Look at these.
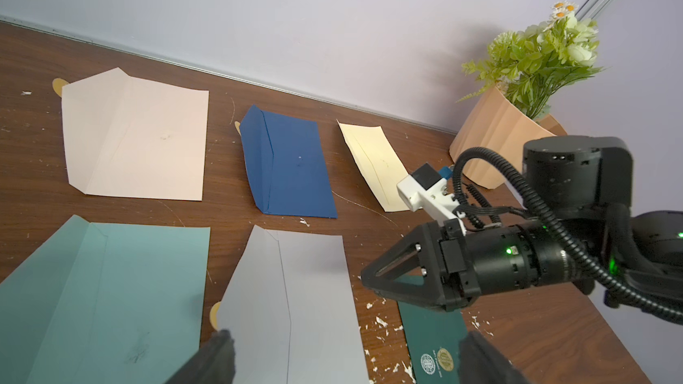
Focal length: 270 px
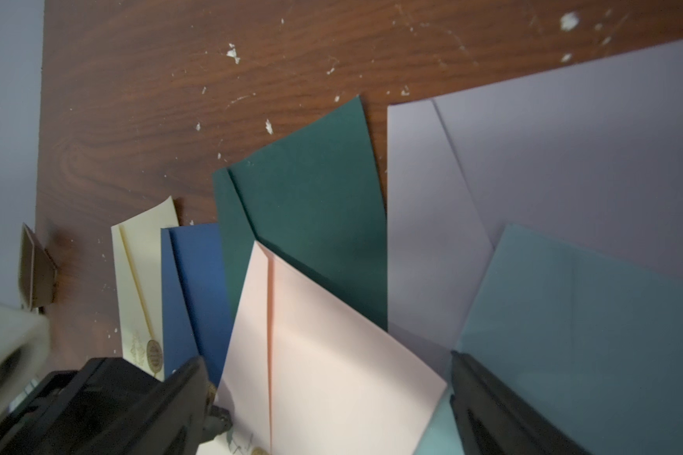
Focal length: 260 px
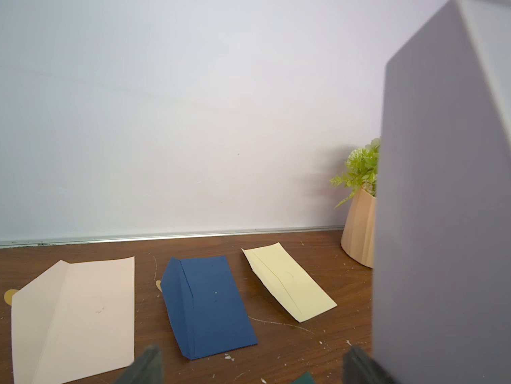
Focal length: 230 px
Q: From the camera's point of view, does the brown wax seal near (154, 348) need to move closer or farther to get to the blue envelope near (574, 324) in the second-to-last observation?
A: closer
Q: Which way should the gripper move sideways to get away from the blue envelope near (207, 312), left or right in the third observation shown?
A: right
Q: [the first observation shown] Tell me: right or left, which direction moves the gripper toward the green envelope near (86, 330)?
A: left
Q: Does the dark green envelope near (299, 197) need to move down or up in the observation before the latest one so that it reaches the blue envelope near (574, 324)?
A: down
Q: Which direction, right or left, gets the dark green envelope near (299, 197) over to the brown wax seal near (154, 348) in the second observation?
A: left
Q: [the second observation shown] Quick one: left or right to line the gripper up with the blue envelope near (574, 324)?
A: right
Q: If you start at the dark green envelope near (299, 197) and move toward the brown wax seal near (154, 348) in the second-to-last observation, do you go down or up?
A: down
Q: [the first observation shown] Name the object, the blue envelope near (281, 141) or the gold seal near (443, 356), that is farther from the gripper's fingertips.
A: the blue envelope
